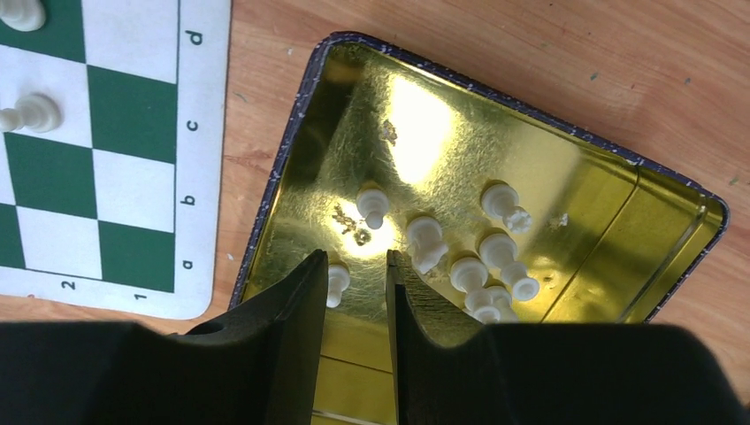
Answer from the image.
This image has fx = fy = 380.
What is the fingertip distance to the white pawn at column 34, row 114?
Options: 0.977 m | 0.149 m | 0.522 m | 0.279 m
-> 0.149 m
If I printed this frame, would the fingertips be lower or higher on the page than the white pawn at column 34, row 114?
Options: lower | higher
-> lower
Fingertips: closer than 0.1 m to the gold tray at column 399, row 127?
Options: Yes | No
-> Yes
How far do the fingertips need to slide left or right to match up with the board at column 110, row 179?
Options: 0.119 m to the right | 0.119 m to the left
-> 0.119 m to the left
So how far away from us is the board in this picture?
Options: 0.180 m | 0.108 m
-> 0.180 m
